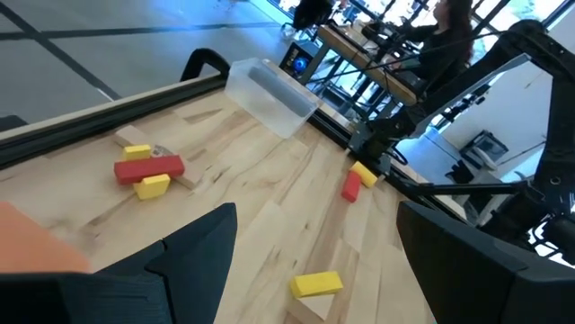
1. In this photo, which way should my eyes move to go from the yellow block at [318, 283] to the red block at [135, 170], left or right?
Left.
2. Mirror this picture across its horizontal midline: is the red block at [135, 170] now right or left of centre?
Left.
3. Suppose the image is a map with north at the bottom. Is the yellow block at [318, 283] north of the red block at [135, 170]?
Yes.
